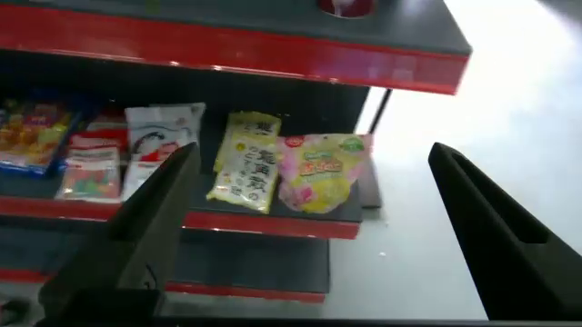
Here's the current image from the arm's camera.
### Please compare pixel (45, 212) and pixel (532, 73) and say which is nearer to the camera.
Pixel (45, 212)

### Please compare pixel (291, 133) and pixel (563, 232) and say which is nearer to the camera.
Pixel (291, 133)

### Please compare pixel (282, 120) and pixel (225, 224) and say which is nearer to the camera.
Pixel (225, 224)

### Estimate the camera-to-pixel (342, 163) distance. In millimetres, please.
552mm

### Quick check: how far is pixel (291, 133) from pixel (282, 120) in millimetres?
50mm

